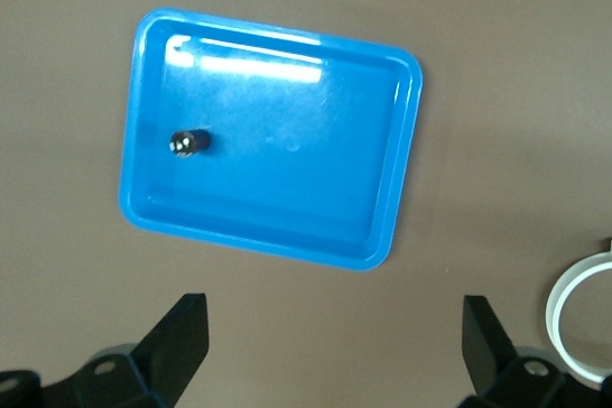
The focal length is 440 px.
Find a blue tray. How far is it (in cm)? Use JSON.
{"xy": [305, 113], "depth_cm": 52.8}
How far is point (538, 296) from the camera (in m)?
0.55
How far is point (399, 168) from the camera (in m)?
0.51
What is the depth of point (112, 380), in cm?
9.9
